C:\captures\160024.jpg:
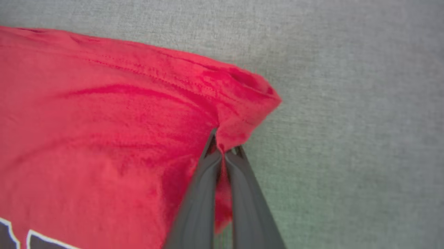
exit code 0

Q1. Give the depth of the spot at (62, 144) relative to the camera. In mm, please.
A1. 120

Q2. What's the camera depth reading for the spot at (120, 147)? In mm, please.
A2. 117

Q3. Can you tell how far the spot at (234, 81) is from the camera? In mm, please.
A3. 113

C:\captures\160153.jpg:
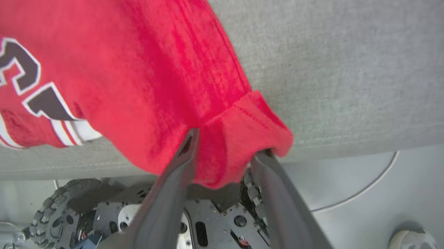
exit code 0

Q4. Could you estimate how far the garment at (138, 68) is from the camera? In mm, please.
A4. 110

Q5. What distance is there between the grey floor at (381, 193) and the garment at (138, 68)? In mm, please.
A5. 592

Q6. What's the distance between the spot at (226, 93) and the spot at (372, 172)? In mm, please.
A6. 487

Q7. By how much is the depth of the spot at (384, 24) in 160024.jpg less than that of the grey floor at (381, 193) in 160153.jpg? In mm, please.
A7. 291

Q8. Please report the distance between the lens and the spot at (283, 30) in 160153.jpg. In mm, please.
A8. 105

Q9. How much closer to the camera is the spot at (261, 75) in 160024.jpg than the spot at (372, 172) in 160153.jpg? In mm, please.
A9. 282

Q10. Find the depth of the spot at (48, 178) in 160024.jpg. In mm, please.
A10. 117

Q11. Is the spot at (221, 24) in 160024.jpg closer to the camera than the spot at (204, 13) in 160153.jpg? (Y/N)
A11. N.

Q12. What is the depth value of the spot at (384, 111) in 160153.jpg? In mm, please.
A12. 116

